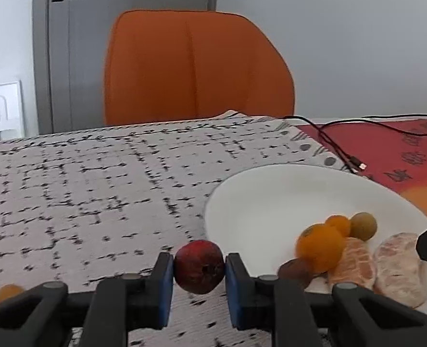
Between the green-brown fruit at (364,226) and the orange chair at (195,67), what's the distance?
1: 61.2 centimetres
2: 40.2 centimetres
1: 61.2 centimetres

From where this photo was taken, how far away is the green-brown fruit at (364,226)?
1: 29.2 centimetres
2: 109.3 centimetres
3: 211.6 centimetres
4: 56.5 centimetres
1: 29.2 centimetres

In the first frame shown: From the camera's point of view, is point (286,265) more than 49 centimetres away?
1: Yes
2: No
2: No

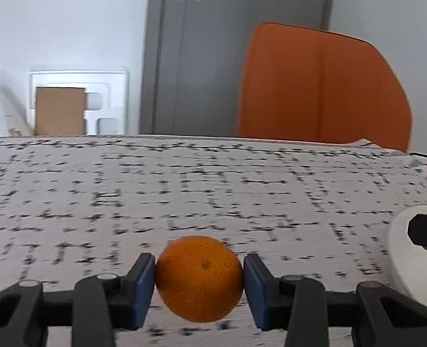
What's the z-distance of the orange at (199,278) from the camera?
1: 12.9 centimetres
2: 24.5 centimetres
1: 12.9 centimetres

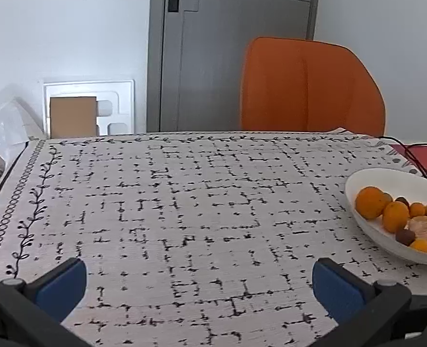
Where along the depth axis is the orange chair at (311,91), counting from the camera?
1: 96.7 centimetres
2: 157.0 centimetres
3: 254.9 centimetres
1: 96.7 centimetres

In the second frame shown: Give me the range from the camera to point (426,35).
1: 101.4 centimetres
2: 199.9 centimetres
1: 101.4 centimetres

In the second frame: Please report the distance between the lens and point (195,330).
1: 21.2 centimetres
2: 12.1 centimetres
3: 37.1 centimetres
1: 21.2 centimetres

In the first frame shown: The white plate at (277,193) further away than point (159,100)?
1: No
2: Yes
1: No

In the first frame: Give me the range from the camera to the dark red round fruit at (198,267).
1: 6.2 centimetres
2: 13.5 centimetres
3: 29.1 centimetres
2: 13.5 centimetres

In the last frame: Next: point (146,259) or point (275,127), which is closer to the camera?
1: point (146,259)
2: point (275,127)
1: point (146,259)

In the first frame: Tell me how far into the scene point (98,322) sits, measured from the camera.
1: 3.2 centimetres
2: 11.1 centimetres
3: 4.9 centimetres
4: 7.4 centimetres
4: 7.4 centimetres

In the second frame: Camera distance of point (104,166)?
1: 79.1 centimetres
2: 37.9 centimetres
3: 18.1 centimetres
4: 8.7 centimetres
2: 37.9 centimetres

